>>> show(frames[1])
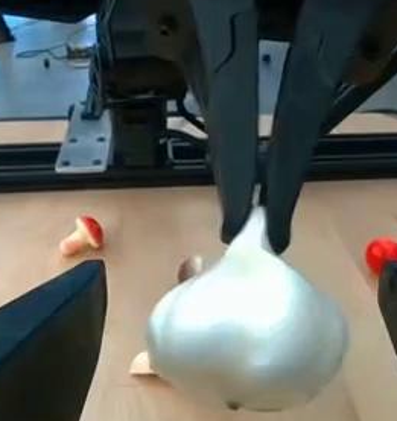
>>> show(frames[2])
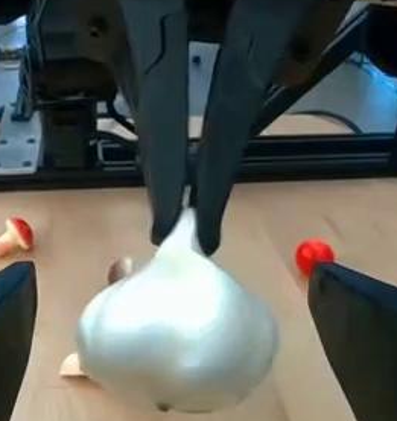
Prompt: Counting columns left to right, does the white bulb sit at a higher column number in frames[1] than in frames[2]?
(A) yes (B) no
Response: A

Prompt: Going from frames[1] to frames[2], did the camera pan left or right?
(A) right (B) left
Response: A

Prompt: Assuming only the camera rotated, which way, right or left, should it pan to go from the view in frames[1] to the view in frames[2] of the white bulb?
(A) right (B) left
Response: A

